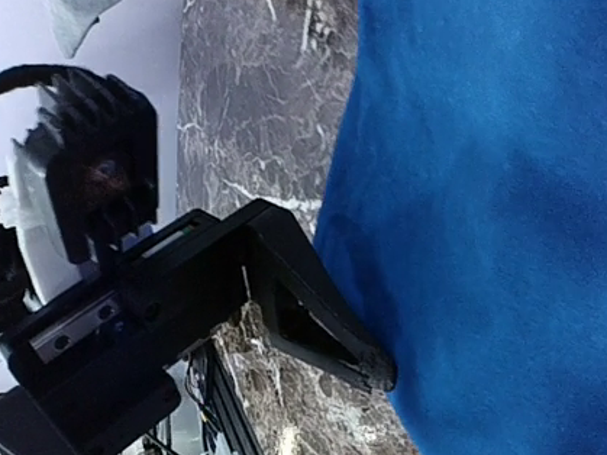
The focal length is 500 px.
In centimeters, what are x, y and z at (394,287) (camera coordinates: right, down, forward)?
(3.2, 2.0, 16.9)

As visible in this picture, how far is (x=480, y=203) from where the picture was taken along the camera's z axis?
13.1 centimetres

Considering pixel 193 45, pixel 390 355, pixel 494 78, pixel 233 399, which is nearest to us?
pixel 494 78

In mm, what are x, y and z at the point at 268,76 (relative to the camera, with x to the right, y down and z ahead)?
(-22, -103, 328)

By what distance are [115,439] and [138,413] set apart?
15mm

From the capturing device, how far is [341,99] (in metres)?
0.24

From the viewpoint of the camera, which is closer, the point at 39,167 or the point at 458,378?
the point at 39,167

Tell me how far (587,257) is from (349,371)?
0.10 meters

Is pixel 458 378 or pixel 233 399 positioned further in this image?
pixel 233 399

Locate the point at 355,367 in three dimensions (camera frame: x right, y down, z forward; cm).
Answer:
(2.0, 5.0, 17.5)

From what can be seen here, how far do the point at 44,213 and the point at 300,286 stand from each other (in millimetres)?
92

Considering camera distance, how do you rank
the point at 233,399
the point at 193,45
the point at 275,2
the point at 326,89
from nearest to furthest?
the point at 326,89, the point at 275,2, the point at 233,399, the point at 193,45

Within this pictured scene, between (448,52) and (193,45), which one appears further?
(193,45)

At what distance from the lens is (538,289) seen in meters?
0.11

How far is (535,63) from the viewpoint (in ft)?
0.37

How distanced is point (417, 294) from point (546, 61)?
0.08m

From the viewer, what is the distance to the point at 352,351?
0.560 ft

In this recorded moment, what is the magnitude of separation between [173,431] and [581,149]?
88.5 centimetres

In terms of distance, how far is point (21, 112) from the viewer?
2.021ft

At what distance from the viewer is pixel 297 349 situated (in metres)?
0.20

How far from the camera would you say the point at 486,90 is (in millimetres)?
131

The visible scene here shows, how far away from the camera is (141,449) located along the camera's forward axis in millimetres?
1286

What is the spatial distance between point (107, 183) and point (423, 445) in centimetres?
12.5
